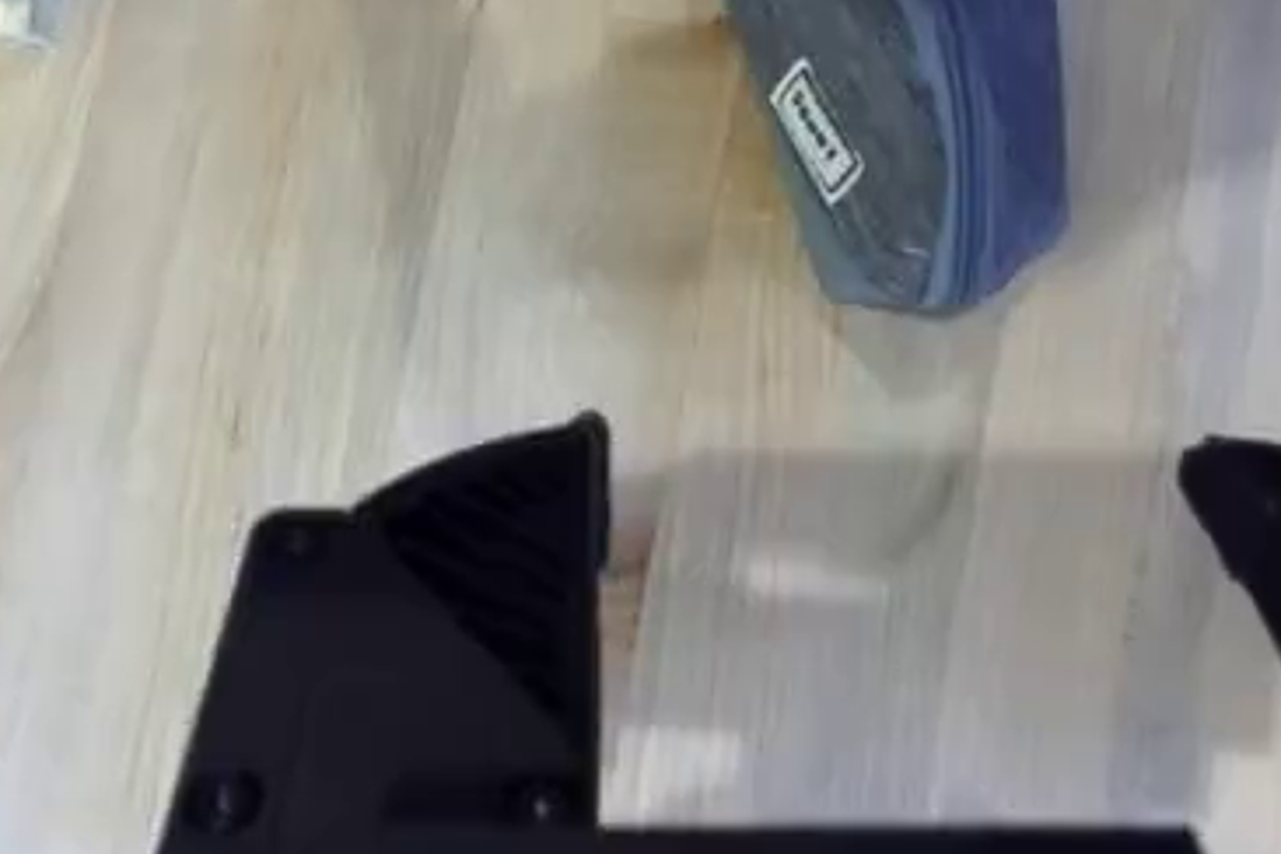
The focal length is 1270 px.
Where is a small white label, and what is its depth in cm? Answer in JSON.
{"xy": [827, 159], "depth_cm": 35.3}
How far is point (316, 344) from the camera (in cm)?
42.3
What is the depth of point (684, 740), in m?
0.380
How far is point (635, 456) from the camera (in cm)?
39.5
